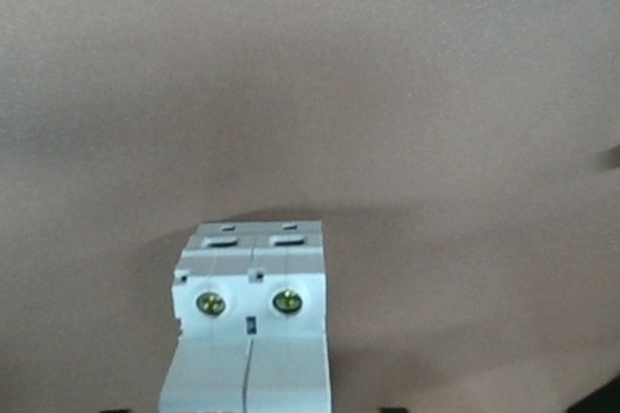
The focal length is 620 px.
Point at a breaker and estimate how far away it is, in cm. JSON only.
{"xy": [251, 383], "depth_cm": 13.4}
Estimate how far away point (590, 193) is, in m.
0.18
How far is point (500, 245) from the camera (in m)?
0.18
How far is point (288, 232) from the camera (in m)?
0.17
